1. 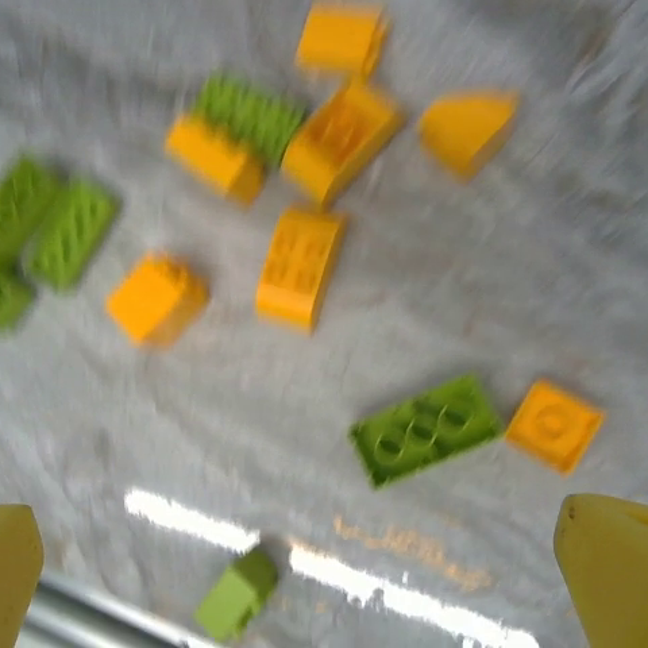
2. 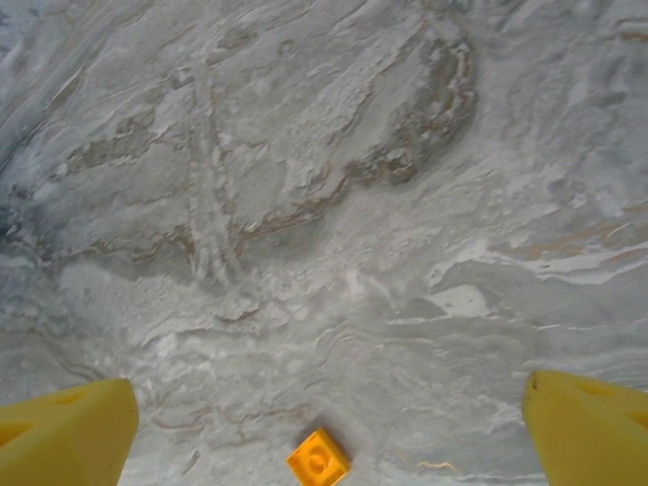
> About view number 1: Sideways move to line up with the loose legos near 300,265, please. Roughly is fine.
right: 4mm
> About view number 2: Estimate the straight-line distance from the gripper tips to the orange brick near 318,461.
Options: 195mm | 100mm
195mm
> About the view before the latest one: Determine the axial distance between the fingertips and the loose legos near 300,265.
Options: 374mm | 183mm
183mm
